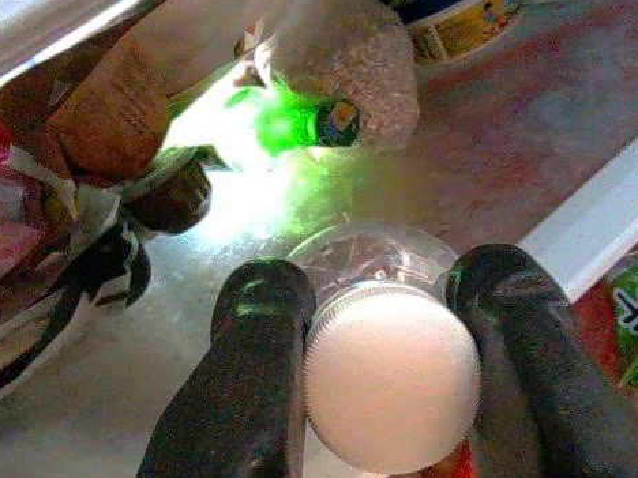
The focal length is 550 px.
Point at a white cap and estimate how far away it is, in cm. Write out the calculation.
Position in the image: (390, 373)
Opposite edges: (386, 473), (397, 284)
Size in the image = √((397 - 386)² + (473 - 284)²) = 189 px
True size ≈ 2.9 cm
Depth = focal length · true size / size in the image = 550 · 2.9 / 189 = 8.4 cm
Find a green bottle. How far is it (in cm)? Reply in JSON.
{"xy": [300, 121], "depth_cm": 32.8}
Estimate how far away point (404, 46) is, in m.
0.327
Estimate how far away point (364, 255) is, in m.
0.124
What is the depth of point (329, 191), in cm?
33.1
